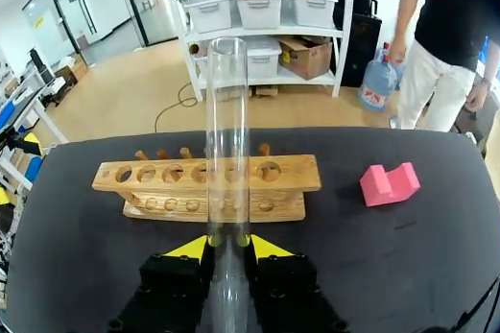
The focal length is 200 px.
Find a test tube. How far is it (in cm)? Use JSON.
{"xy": [226, 60], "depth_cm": 10.3}
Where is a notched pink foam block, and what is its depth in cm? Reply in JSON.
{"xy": [383, 187], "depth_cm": 20.0}
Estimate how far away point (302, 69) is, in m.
1.336
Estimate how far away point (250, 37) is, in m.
1.374
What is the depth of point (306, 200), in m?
0.247
